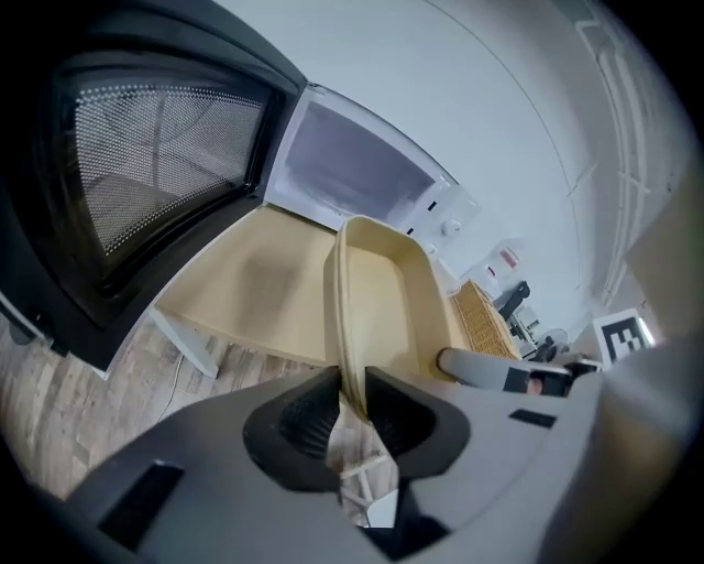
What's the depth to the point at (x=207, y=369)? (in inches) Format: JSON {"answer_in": 18.3}
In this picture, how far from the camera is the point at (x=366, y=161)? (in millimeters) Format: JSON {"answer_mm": 279}
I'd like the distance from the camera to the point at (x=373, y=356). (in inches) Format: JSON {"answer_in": 5.7}
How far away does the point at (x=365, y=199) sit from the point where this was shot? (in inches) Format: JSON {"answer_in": 13.4}
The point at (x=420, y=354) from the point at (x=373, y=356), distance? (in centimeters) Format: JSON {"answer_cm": 5.6}
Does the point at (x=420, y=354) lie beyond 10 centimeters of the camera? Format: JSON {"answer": true}
